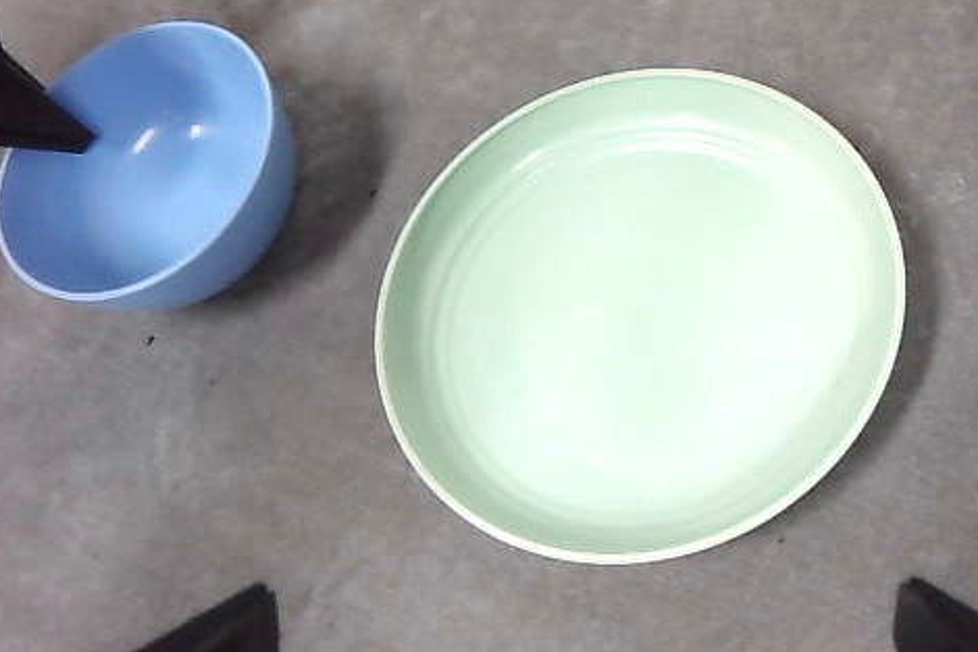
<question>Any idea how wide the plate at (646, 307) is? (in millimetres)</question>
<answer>Approx. 201 mm</answer>
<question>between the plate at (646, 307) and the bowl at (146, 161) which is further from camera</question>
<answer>The bowl</answer>
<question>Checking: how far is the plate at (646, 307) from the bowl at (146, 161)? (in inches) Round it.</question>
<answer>Approx. 10 in</answer>
